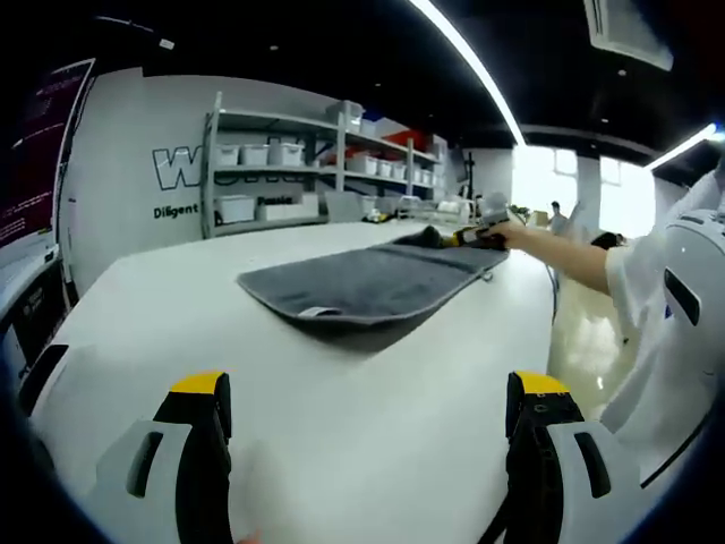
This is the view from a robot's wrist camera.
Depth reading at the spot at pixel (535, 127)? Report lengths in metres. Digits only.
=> 3.806
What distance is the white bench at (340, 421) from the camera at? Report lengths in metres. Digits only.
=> 0.142
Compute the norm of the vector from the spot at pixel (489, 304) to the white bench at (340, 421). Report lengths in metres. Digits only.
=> 0.285
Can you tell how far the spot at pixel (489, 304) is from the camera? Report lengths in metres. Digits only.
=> 0.333
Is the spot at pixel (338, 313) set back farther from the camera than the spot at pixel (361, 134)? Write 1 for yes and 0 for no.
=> 0
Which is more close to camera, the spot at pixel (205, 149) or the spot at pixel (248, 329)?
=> spot at pixel (248, 329)
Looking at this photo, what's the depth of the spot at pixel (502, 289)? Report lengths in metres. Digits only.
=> 0.391
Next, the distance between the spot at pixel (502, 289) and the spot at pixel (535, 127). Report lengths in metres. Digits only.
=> 6.029
